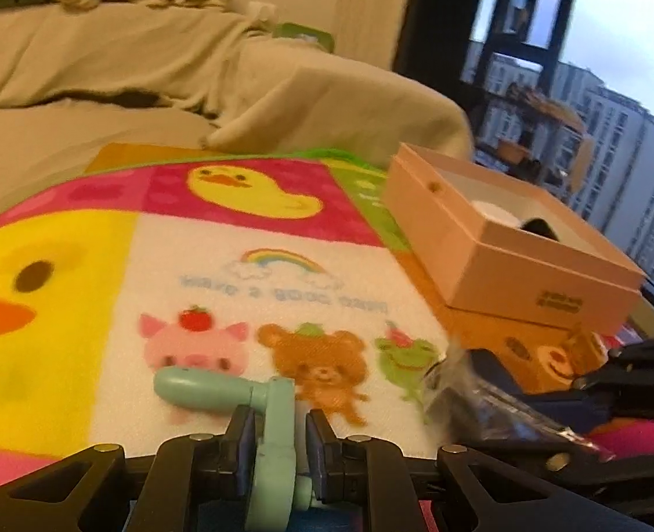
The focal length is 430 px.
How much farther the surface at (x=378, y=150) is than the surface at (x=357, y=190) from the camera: 9.9 centimetres.
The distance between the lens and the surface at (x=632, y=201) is 206.8 centimetres.
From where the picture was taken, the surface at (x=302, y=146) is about 53.7 centimetres away.
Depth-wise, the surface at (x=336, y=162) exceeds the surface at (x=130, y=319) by 34.4 centimetres.
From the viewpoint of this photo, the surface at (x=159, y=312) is 20.6 centimetres away.
